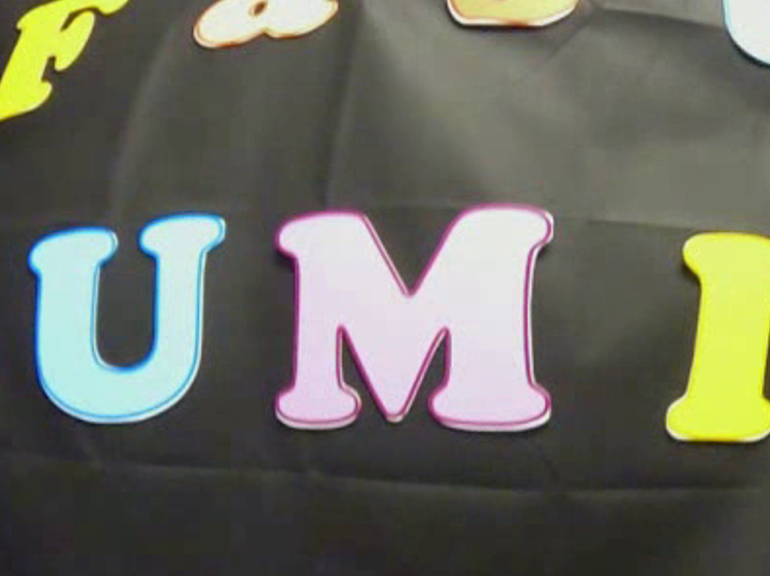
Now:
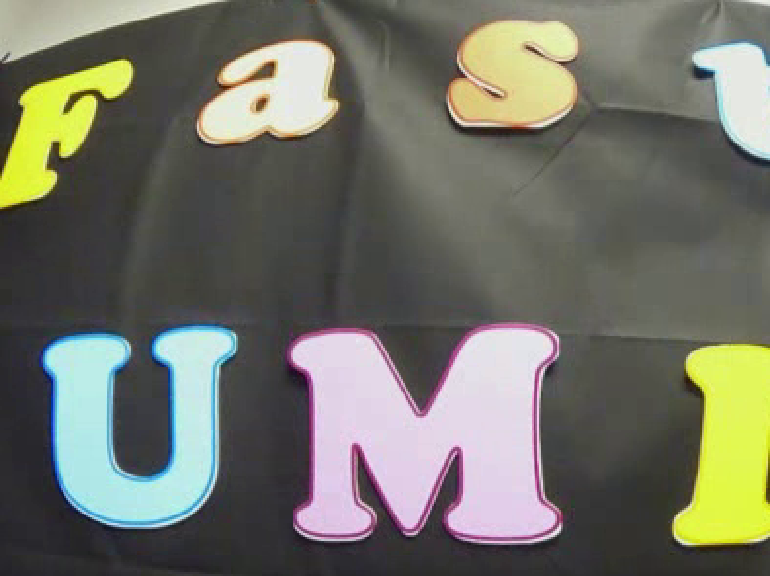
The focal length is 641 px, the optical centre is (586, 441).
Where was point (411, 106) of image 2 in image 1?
[411, 6]
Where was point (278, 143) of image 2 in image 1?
[275, 43]
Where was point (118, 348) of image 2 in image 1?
[105, 241]
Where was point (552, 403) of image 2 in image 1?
[544, 285]
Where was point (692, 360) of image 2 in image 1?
[690, 246]
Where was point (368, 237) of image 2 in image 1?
[362, 125]
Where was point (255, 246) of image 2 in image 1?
[248, 138]
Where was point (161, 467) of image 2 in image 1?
[143, 358]
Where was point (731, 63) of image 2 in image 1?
out of view
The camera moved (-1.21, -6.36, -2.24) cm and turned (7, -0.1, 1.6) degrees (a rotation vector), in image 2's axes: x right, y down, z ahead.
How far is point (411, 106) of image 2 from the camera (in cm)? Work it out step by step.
Same point in image 1: (411, 6)
Lens distortion: too large to triangulate
Depth by eye ~ 80.1 cm
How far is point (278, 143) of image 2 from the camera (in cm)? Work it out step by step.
Same point in image 1: (275, 43)
Lens distortion: too large to triangulate
Depth by eye ~ 76.8 cm
